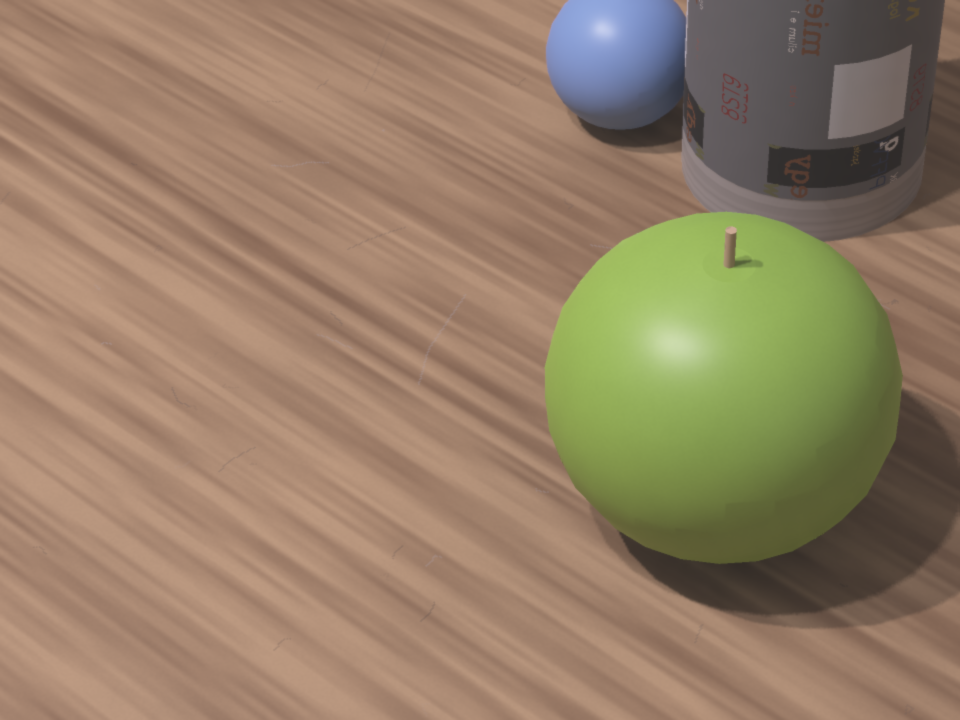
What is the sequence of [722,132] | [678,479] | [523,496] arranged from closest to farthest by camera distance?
1. [678,479]
2. [523,496]
3. [722,132]

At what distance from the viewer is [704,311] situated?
1.751 feet

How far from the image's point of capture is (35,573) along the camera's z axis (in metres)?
0.584

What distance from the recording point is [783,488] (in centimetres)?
53.5

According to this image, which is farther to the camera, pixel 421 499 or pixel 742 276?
pixel 421 499

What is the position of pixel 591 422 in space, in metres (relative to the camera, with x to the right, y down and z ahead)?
(0.025, 0.014, 0.543)

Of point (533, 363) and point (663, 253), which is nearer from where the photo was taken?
point (663, 253)

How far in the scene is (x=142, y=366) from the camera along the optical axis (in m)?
0.635

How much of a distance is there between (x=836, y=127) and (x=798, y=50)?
27 millimetres

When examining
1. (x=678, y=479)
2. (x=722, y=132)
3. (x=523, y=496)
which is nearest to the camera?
(x=678, y=479)

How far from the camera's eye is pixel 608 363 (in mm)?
539

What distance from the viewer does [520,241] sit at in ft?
2.187

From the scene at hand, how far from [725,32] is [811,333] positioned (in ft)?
0.407

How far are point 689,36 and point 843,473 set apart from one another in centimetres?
15.9

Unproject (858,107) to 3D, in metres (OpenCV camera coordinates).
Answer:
(0.099, -0.066, 0.632)

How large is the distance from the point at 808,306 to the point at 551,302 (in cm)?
12.4

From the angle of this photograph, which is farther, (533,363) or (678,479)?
(533,363)

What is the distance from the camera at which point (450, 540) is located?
0.588m

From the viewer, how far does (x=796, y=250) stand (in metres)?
0.548

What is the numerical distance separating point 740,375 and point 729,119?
0.447ft

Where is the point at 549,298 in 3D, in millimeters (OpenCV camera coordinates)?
(19, -17, 649)

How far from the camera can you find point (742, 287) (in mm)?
537

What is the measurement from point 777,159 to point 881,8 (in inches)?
2.11
